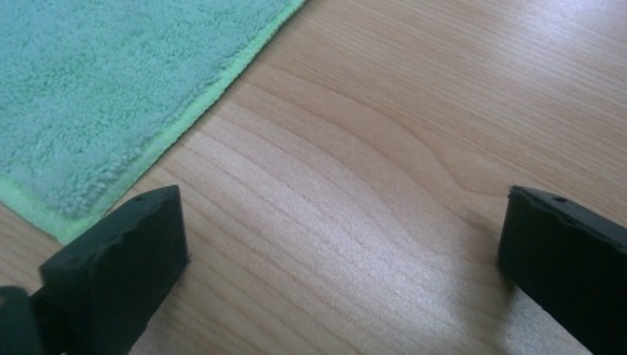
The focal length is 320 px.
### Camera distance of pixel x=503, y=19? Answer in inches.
5.5 inches.

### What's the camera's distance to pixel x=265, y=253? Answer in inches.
3.8 inches.

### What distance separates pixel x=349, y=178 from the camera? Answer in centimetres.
10.8 centimetres.

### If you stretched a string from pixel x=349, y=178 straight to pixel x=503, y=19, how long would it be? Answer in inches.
4.1 inches.

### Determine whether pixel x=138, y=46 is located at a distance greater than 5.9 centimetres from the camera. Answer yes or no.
Yes.

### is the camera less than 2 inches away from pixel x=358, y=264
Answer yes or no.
No.

